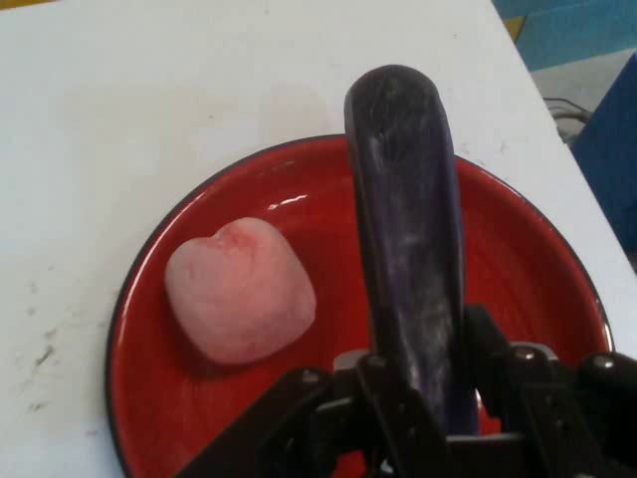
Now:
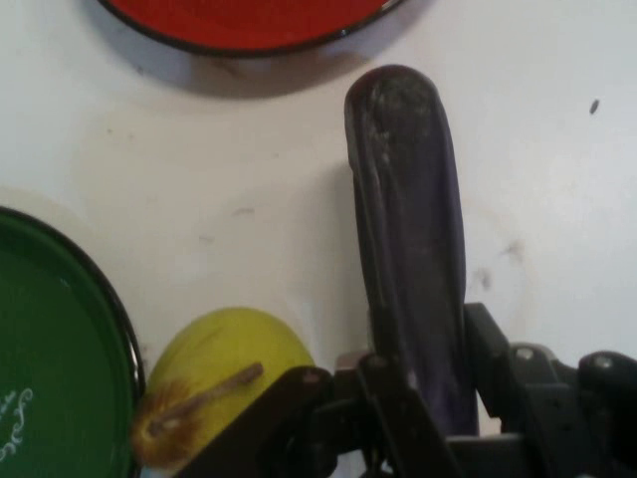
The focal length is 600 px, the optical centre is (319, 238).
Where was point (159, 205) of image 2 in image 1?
out of view
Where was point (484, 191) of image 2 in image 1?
out of view
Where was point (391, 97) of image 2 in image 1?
moved
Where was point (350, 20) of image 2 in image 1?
out of view
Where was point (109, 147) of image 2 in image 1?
out of view
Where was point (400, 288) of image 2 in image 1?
moved
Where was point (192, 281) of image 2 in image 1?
out of view
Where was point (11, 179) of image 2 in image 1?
out of view
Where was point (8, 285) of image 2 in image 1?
out of view
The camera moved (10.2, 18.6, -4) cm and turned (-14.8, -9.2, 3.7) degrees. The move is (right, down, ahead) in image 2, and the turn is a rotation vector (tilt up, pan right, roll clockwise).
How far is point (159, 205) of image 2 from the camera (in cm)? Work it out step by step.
Same point in image 1: out of view, so can't triangulate
Depth ≈ 33.1 cm
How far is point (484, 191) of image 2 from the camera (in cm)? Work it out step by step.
Same point in image 1: out of view, so can't triangulate
Depth ≈ 30.7 cm
